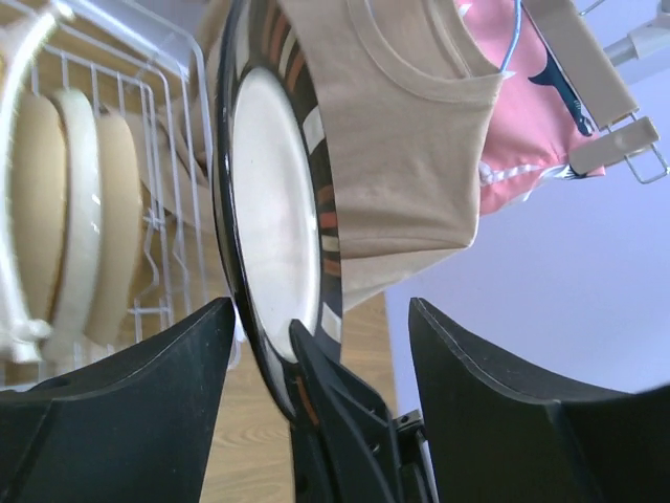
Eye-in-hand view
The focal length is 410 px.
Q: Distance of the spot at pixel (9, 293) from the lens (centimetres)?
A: About 19.0 cm.
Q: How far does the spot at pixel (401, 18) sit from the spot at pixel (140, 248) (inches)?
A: About 11.3 in.
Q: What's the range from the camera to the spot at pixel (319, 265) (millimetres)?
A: About 304 mm.
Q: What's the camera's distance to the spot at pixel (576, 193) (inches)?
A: About 31.1 in.
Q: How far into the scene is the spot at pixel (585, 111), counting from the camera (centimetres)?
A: About 31.9 cm.
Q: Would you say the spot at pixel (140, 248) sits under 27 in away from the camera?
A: Yep.
